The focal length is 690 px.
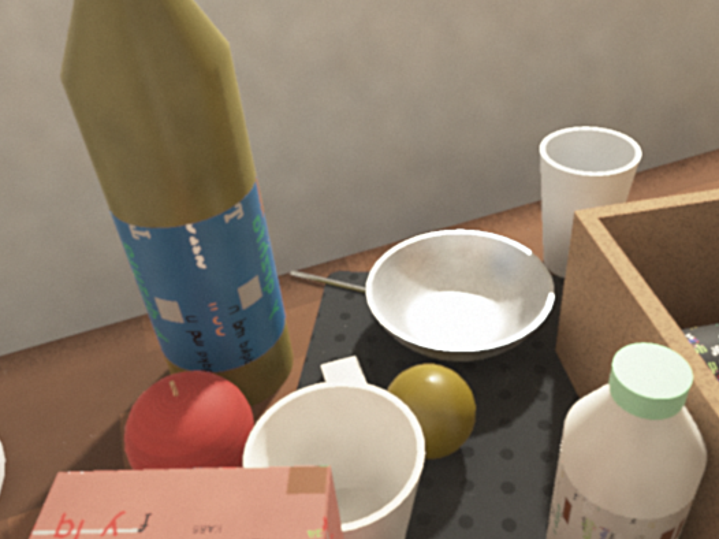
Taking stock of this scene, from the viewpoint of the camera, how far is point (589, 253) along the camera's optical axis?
40.2 cm

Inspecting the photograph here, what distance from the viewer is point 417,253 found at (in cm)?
54.6

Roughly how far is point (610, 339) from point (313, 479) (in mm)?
230

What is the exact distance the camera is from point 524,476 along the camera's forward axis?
0.412m

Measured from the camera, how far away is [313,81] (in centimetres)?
75.3

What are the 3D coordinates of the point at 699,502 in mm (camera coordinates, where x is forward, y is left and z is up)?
(317, -158, -109)

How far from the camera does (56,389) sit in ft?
1.659

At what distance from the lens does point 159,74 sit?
33.1cm

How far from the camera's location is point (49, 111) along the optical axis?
677mm

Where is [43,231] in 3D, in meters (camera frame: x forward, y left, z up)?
(0.744, 0.339, 0.040)

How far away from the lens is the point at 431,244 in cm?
54.7

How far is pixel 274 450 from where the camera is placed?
0.370 meters

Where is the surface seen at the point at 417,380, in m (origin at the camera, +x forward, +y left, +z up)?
(0.405, -0.034, -0.066)
